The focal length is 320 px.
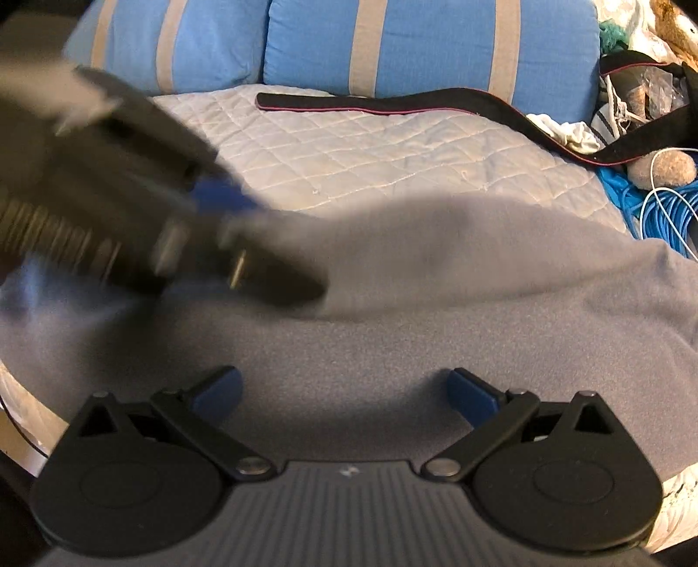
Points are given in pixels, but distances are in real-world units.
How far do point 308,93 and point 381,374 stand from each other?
1.526 ft

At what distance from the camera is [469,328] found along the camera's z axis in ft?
0.44

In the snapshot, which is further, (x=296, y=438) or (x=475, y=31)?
(x=475, y=31)

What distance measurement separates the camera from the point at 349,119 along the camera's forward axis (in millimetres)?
373

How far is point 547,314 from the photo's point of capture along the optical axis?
137 millimetres

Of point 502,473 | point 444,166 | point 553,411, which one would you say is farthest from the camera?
point 444,166

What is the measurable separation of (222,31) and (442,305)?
1.906ft

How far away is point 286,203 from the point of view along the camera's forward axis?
23.4cm

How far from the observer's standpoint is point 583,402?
6.7 cm

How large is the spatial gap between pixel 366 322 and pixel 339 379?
2.7 centimetres

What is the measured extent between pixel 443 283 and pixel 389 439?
7.5 cm

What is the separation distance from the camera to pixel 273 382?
11.8 cm

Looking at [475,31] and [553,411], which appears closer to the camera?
[553,411]

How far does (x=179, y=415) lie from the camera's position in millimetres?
67

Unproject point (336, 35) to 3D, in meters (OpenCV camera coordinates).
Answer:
(-0.015, -0.396, 0.379)

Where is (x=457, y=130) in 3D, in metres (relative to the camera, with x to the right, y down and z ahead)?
(0.136, -0.198, 0.341)

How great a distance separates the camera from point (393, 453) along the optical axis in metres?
0.11

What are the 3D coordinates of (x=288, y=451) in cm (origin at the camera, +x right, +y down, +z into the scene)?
(-2.1, 5.6, 10.5)

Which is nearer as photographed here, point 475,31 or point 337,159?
point 337,159

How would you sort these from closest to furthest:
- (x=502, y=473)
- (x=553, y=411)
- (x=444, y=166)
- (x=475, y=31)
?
(x=502, y=473), (x=553, y=411), (x=444, y=166), (x=475, y=31)

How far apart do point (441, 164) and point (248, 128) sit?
0.23 meters

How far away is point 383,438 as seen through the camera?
10.9 centimetres
